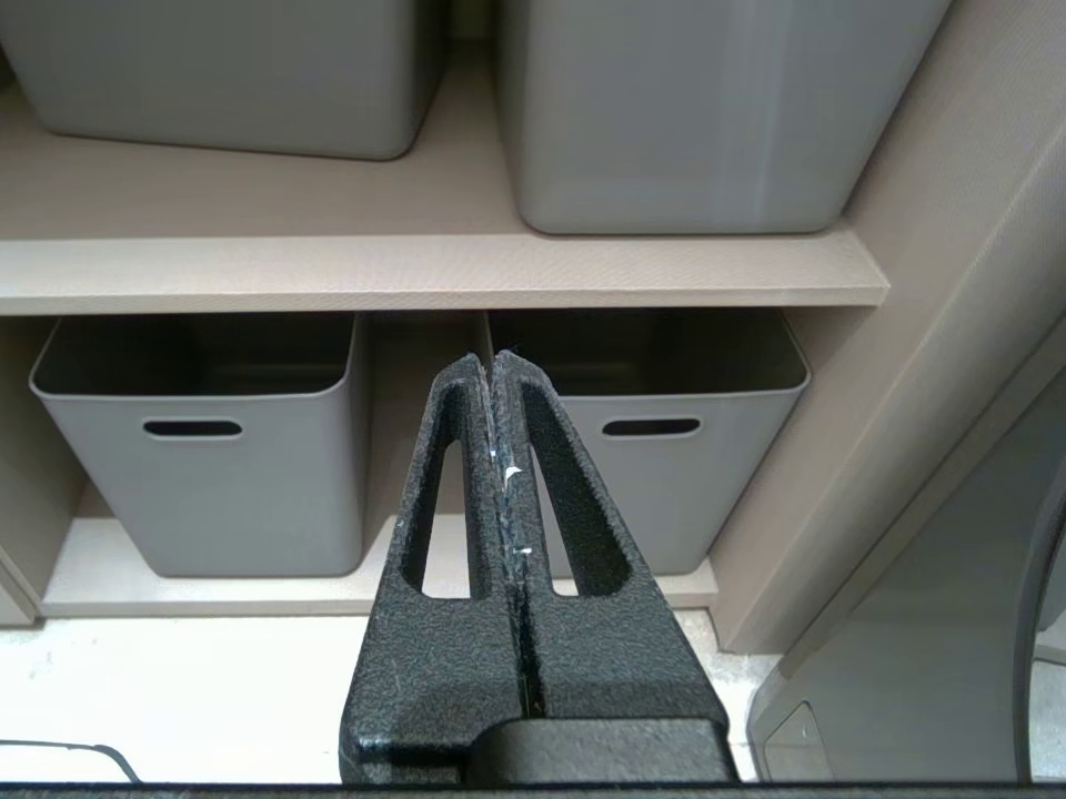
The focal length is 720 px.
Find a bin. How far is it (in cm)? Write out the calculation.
Pixel: (207, 406)
Opposite edges: (72, 447), (365, 444)
Apparent size = sqrt((365 - 72)^2 + (447 - 444)^2) = 293 px
Physical size: about 24.6 cm
Depth = focal length * physical size / apparent size = 720 * 24.6 / 293 = 60.5 cm
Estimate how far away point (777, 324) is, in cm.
61.7
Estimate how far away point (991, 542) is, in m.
0.415
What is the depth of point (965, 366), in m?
0.461
